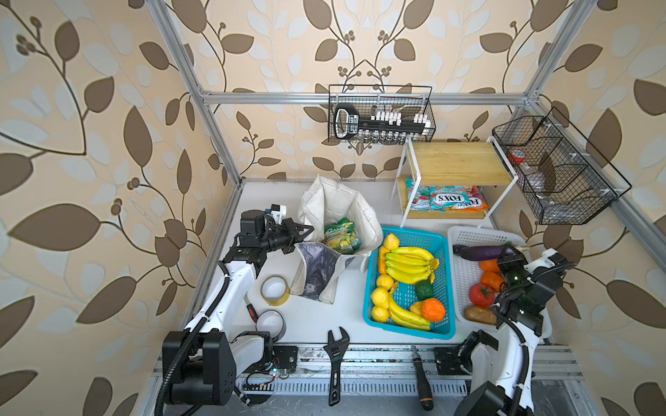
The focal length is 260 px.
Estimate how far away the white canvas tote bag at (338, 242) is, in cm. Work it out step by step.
Edge pixels: (332, 301), (344, 184)
Physical size ≈ 40.2 cm
Size in pixels = sqrt((344 - 332)^2 + (301 - 184)^2) = 118 px
Depth = focal length * physical size / size in pixels = 260 * 40.2 / 118 = 88.6 cm
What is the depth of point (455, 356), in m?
0.760
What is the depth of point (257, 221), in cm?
64.4
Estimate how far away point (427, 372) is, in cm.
73.4
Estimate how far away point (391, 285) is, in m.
0.864
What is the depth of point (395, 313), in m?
0.794
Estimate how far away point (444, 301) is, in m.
0.792
